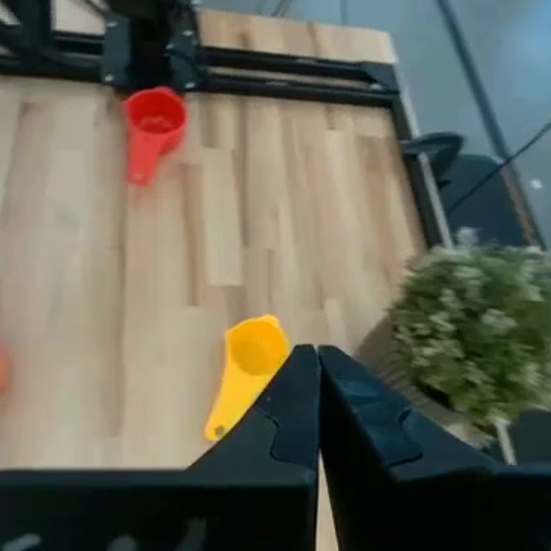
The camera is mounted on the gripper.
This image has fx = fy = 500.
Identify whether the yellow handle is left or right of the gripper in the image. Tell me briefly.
Hmm, left.
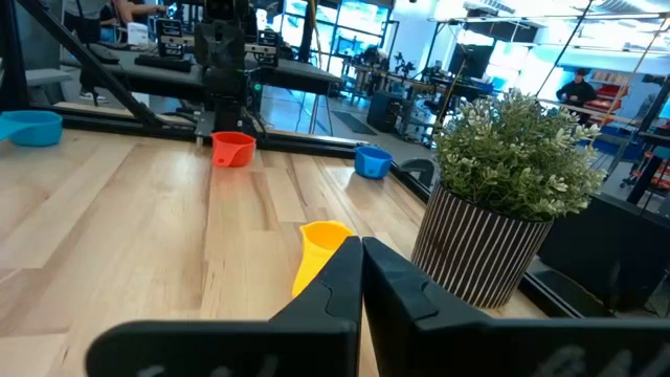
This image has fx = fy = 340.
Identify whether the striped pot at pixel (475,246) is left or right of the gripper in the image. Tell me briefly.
Hmm, right.
